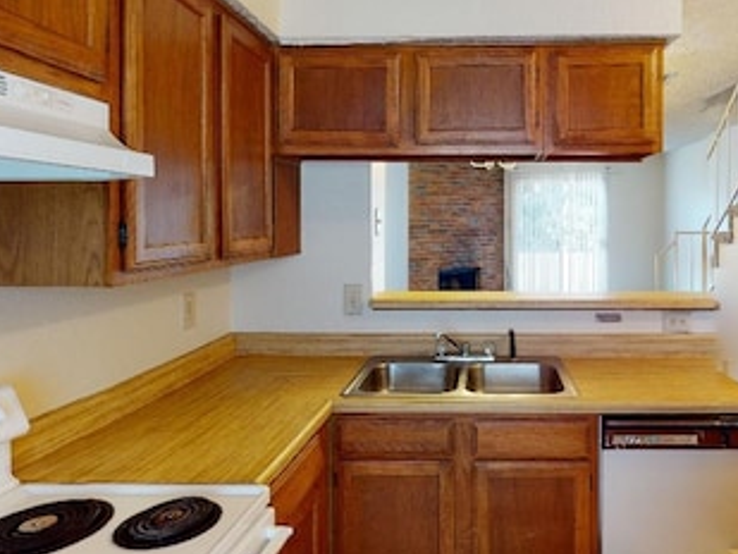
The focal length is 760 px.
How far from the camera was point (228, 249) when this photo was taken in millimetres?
2392

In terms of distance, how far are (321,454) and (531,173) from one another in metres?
6.68

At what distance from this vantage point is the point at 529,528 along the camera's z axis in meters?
2.43

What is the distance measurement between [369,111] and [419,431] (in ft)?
3.86

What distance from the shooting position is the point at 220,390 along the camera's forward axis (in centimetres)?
266

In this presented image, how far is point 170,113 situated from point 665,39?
1736mm

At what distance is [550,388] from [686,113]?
3.99 meters

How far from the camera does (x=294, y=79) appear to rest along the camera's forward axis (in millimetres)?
2892

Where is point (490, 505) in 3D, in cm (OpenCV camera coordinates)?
(41, 76, 245)

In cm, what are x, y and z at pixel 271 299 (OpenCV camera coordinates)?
(-40, 10, 333)

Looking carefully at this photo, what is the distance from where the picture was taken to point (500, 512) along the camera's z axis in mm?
2448

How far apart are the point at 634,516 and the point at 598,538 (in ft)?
0.46

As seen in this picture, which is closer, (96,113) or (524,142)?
(96,113)

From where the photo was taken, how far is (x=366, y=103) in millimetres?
2836

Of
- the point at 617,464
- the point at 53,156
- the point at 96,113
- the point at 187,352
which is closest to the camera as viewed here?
the point at 53,156

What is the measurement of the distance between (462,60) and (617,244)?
6.35 metres

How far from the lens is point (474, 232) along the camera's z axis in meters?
8.58

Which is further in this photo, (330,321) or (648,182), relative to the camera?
(648,182)

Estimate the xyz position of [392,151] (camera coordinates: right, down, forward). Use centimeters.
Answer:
(10, -46, 281)

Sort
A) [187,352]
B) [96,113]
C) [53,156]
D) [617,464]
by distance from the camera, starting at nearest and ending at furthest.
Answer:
[53,156]
[96,113]
[617,464]
[187,352]

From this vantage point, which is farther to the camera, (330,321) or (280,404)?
(330,321)

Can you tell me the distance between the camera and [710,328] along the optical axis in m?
3.02

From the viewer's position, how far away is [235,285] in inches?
131
